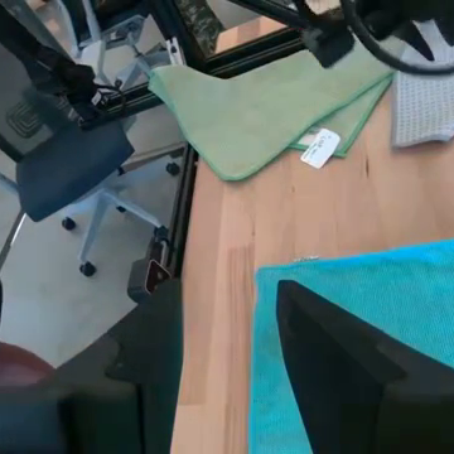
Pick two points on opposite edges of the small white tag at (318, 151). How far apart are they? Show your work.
True size ≈ 5.4 cm
Opposite edges: (309, 165), (334, 132)
Size in the image = √((334 - 309)² + (165 - 132)²) = 41 px
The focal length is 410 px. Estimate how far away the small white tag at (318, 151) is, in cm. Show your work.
Depth = focal length · true size / size in the image = 410 · 5.4 / 41 = 54.0 cm
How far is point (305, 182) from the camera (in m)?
0.510
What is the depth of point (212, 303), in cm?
46.7
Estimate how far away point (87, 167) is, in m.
1.607
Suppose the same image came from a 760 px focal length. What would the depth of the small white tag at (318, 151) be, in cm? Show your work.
Depth = focal length · true size / size in the image = 760 · 5.4 / 41 = 100.1 cm
